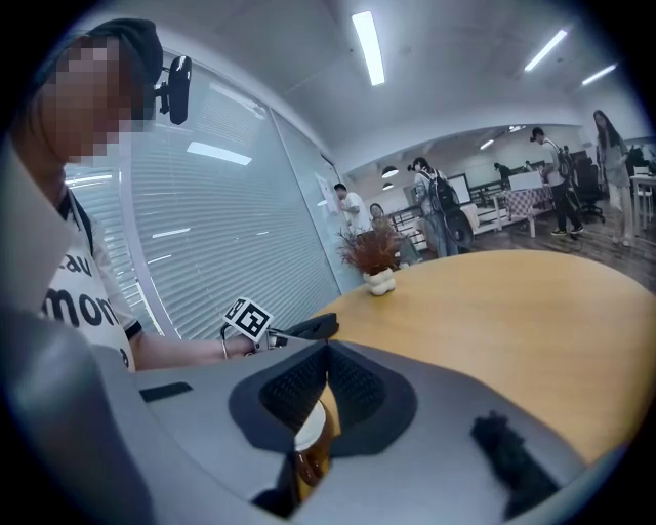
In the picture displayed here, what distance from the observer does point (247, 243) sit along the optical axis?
0.612 m

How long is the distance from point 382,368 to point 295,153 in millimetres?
1652

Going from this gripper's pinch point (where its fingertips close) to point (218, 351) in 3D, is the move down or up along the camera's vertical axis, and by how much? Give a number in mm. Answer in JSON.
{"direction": "down", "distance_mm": 130}

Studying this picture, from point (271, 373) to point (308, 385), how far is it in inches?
1.23

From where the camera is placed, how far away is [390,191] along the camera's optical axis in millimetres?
4093

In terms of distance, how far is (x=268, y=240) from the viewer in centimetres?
72.9

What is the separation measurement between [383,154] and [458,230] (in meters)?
2.134

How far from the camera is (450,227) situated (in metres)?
1.500

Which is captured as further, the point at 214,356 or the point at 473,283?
the point at 473,283

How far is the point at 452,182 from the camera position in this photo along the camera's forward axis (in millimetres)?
1685

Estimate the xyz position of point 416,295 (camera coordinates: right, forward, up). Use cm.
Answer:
(26.7, 43.3, -10.1)

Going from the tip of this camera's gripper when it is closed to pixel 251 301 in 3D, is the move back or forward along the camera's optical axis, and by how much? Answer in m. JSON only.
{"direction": "forward", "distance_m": 0.183}

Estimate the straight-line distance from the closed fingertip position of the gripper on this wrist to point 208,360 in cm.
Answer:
31.2

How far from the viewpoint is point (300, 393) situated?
7.4 cm

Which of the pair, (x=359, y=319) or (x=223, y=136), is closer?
(x=359, y=319)

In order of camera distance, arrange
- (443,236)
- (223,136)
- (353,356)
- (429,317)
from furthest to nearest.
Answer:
(443,236), (223,136), (429,317), (353,356)

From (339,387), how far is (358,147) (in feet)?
11.859

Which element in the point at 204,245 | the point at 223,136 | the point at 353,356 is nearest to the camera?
the point at 353,356

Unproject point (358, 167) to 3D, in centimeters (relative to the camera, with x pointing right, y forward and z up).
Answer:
(57.7, 283.2, 194.8)

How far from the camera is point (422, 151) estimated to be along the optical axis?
3038 millimetres

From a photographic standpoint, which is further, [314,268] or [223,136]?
[314,268]

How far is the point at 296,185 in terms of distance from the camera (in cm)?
113.4

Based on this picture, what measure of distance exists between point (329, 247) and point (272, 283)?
78.0 centimetres

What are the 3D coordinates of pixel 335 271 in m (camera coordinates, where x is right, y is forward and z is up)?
(0.051, 1.355, -0.072)

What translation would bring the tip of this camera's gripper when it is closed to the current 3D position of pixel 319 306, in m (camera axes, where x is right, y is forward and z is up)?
(-0.062, 0.879, -0.228)

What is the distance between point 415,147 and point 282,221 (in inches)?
129.56

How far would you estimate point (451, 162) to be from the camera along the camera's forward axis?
2.896 m
